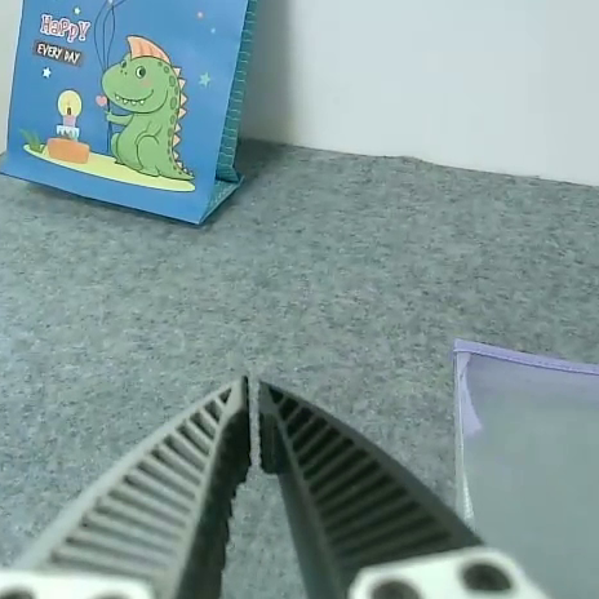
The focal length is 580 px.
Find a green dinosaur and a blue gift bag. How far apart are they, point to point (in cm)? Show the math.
Green dinosaur: at (151, 101), depth ≈ 44.6 cm
Blue gift bag: at (208, 67), depth ≈ 43.2 cm
Gap across the image ≈ 5.0 cm
Depth gap = 44.6 - 43.2 = 1.4 cm
Total distance = sqrt(gap across the image^2 + depth gap^2) = sqrt(5.0^2 + 1.4^2) = 5.2 cm
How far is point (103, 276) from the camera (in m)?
0.417
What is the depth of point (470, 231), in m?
0.439
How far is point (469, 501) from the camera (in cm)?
28.3
